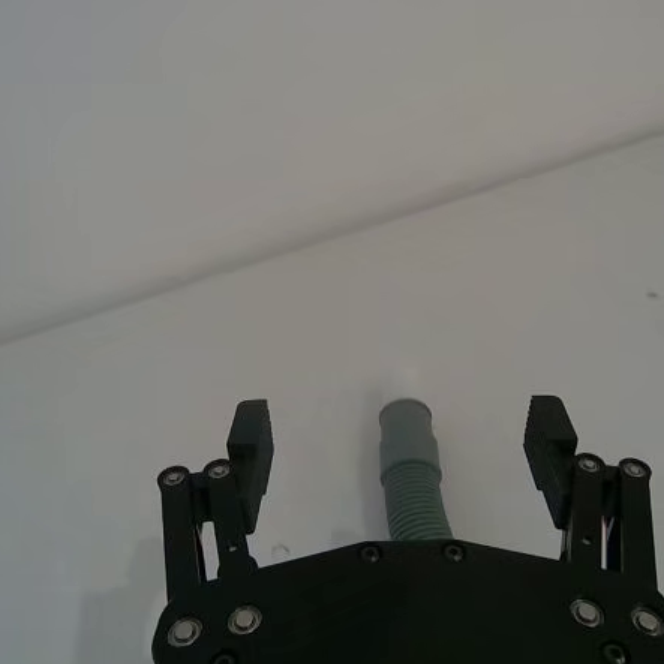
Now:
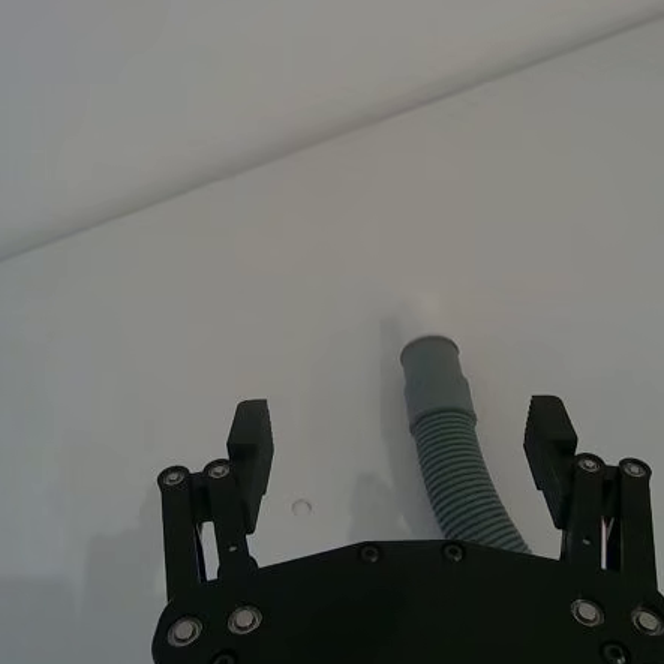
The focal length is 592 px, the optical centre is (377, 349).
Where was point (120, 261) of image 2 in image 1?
[143, 338]
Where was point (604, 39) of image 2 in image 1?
[583, 159]
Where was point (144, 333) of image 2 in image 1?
[157, 399]
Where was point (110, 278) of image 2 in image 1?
[133, 351]
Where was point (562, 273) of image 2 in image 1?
[531, 355]
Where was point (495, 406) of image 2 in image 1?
[461, 469]
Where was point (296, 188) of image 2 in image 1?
[300, 279]
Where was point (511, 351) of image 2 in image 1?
[480, 421]
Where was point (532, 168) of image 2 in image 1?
[511, 265]
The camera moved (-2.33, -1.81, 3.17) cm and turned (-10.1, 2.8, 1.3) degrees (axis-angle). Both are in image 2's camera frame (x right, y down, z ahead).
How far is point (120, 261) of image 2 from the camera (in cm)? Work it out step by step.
Same point in image 1: (143, 338)
Lens distortion: small
Corrected for the turn = (143, 338) rotated by (10.1, -2.8, -1.3) degrees = (103, 237)
Disparity in y = 237 - 261 = -24 px
Pixels from centre = 237 - 349 = -112 px
Depth = (focal length × move down - pixels from centre × move ahead) / disparity = (592 × (-1.81) - (-112) × 3.17) / (-24) = (-1071.52 - (-355.04)) / (-24) = -716.48 / (-24) = 29.9 cm
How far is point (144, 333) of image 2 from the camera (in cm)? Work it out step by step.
Same point in image 1: (157, 399)
Lens distortion: small
Corrected for the turn = (157, 399) rotated by (10.1, -2.8, -1.3) degrees = (123, 300)
Disparity in y = 300 - 333 = -33 px
Pixels from centre = 300 - 349 = -49 px
Depth = (focal length × move down - pixels from centre × move ahead) / disparity = (592 × (-1.81) - (-49) × 3.17) / (-33) = (-1071.52 - (-155.33)) / (-33) = -916.19 / (-33) = 27.8 cm
